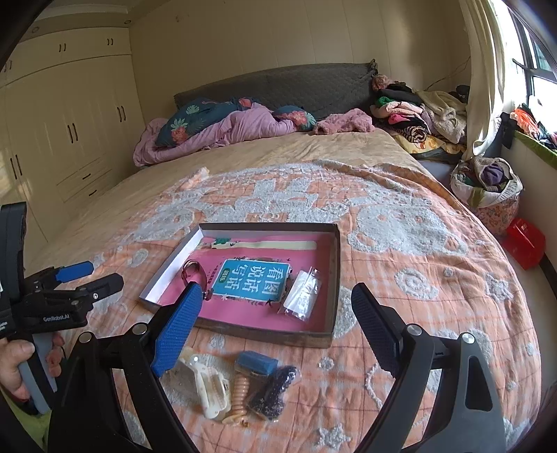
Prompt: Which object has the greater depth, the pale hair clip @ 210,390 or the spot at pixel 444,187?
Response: The spot at pixel 444,187.

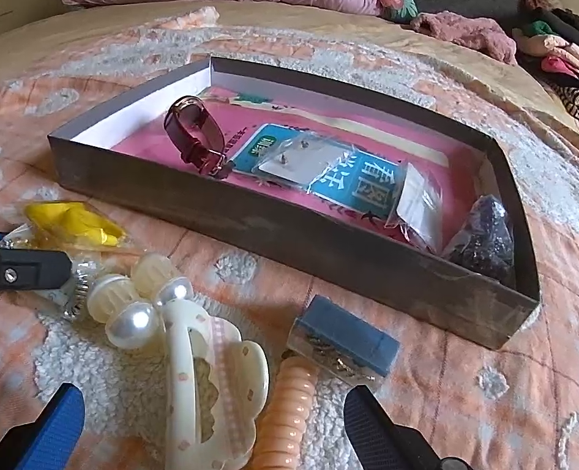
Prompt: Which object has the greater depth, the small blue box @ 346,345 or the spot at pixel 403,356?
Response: The spot at pixel 403,356.

